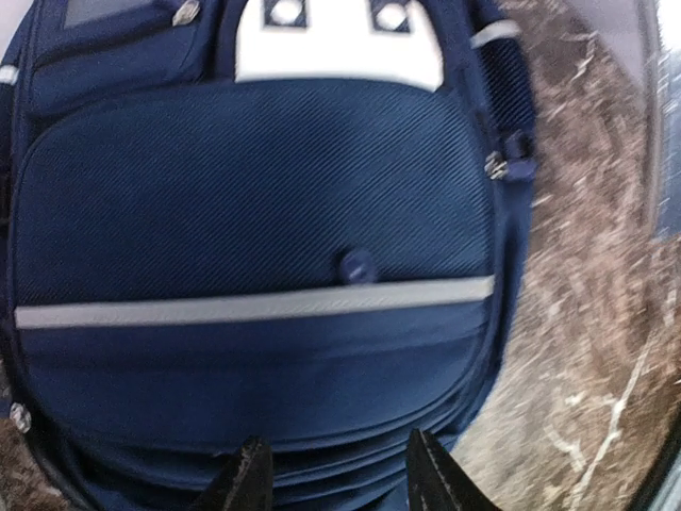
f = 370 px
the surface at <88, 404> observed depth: 12.3 cm
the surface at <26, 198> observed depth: 13.1 cm
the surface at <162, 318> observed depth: 13.1 cm
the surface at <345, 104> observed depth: 15.6 cm
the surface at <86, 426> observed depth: 12.2 cm
